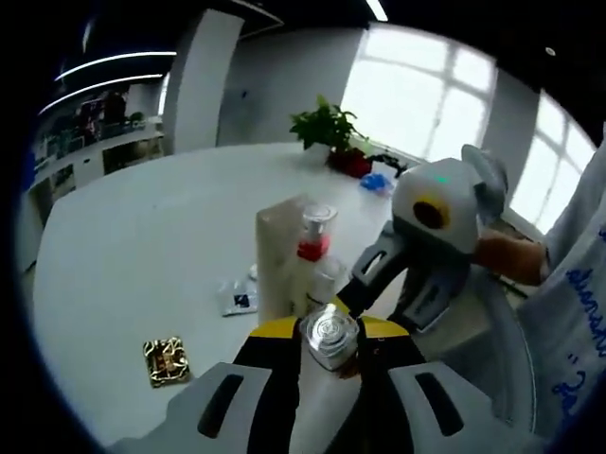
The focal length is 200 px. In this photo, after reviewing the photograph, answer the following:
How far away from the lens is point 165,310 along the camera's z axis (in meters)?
0.205

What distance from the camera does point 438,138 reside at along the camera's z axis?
173.2 centimetres

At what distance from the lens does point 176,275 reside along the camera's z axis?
10.28 inches

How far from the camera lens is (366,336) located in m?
0.085

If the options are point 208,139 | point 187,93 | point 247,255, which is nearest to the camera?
point 247,255

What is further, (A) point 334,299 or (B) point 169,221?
(B) point 169,221

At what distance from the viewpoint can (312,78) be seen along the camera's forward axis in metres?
1.960

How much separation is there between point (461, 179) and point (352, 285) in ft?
0.382

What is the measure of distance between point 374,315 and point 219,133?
350.3cm

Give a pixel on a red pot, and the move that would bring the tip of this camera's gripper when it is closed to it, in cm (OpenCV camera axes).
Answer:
(351, 164), offset (15.1, -40.4, 85.4)

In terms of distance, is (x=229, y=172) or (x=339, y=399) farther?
(x=229, y=172)

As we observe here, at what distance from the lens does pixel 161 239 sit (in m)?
0.312

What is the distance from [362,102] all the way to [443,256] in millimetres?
2309

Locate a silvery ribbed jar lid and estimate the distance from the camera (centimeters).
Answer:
[328,331], 10.3 centimeters

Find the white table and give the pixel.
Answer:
(142, 246)

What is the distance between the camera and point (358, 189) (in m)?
0.832

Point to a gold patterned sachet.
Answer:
[165, 360]

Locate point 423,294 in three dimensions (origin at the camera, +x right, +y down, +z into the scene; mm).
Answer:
(77, 47, 135)

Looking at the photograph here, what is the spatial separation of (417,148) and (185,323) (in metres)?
2.321

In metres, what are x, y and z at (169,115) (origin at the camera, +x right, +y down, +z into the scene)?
(-1.910, -1.467, 1.627)

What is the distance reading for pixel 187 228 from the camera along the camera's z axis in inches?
14.36
